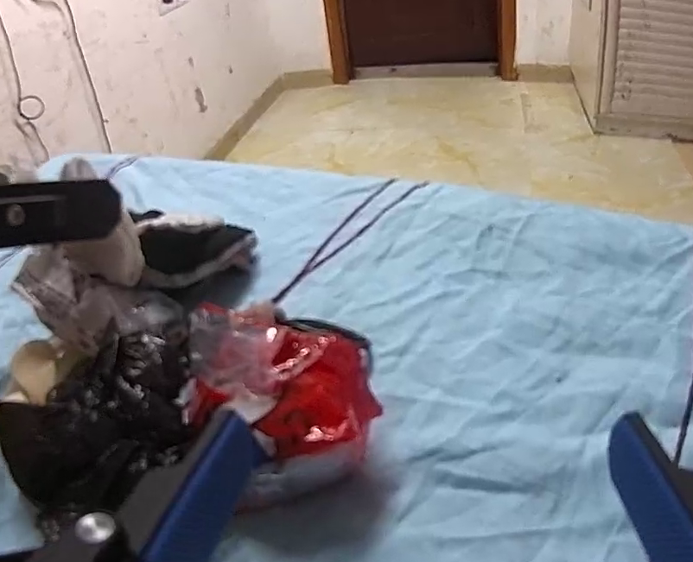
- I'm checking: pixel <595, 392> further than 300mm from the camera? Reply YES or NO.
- NO.
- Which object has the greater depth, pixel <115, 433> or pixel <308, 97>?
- Pixel <308, 97>.
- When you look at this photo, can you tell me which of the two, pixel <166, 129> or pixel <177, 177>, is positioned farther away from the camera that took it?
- Pixel <166, 129>.
